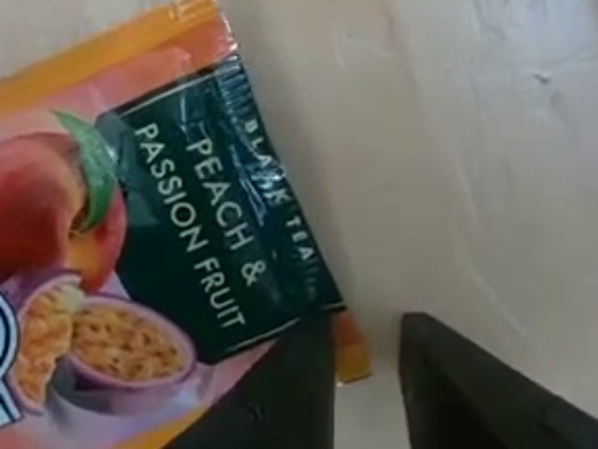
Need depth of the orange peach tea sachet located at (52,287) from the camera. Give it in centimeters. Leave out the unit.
9.9

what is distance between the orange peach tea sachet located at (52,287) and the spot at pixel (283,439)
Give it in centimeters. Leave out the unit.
5.0

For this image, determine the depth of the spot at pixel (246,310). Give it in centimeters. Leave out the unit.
9.9

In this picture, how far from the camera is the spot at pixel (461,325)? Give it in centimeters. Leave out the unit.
10.7

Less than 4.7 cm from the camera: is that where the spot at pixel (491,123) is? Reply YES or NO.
NO

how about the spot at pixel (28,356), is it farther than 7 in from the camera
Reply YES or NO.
NO

